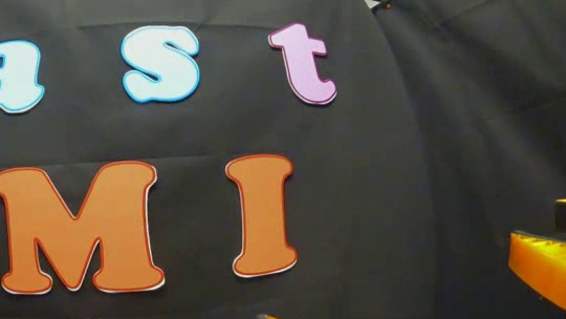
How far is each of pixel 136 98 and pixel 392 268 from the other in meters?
0.762

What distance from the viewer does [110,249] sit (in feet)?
1.856

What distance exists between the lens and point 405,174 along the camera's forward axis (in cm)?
89.2

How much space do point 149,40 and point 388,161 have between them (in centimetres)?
70.1

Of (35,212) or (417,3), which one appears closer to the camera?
(35,212)

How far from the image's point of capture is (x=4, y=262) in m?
0.474

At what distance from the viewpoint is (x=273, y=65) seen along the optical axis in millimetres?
820

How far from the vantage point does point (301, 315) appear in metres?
0.672

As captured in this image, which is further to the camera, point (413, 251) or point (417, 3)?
point (417, 3)

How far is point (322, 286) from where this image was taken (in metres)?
0.707

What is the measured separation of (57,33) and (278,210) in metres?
0.724

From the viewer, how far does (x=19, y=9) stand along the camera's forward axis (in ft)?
2.011

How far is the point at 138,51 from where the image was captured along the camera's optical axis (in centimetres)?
71.2

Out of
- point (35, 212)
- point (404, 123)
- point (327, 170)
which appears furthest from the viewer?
point (404, 123)

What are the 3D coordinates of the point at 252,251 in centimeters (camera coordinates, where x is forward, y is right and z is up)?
(66.8, -5.7, -21.3)

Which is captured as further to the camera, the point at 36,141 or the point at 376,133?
the point at 376,133

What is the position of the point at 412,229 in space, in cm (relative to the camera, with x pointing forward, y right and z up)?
(85.6, 36.7, -19.9)

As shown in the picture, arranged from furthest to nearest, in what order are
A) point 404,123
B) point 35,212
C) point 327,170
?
point 404,123
point 327,170
point 35,212

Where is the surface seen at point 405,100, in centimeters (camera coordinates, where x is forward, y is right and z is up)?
(97.3, 38.7, 20.3)

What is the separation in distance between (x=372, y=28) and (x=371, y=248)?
765 millimetres

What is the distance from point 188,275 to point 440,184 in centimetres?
73.0

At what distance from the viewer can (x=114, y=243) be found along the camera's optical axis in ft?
1.873

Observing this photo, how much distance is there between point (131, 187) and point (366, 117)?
0.628 meters
